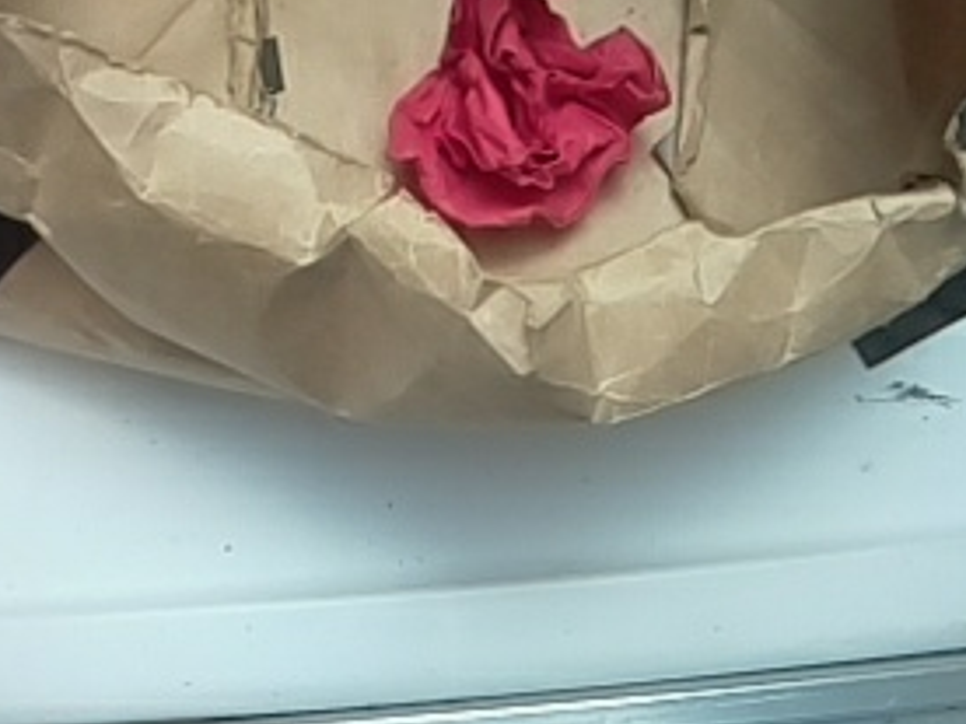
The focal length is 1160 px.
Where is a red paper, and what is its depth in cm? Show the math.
Position in the image: (526, 82)
Endpoints: (444, 39), (623, 162)
Size in pixels = √((623 − 444)² + (162 − 39)²) = 217 px
True size ≈ 4.9 cm
Depth = focal length × true size ÷ size in pixels = 1160 × 4.9 ÷ 217 = 26.2 cm
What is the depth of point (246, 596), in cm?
27.5
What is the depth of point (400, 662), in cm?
27.3
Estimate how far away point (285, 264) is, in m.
0.17
